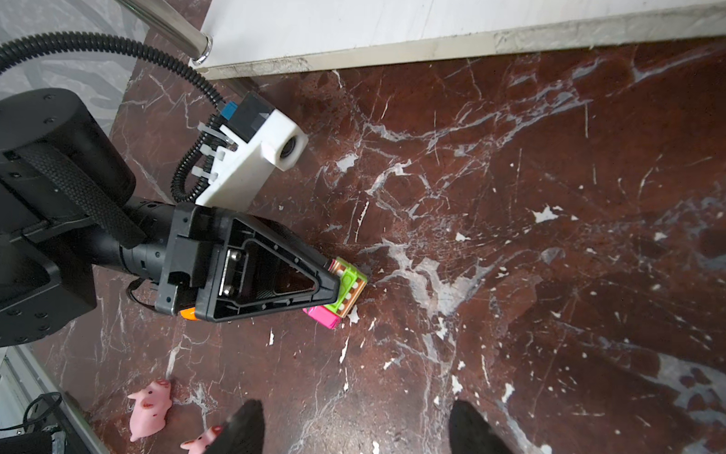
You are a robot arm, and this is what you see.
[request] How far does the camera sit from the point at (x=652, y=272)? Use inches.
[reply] About 6.4 in from the camera.
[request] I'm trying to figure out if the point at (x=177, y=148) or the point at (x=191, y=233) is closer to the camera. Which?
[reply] The point at (x=191, y=233), it seems.
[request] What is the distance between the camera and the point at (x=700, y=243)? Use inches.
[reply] It's about 6.2 in away.
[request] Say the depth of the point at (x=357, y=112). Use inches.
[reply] Maybe 11.3 in.
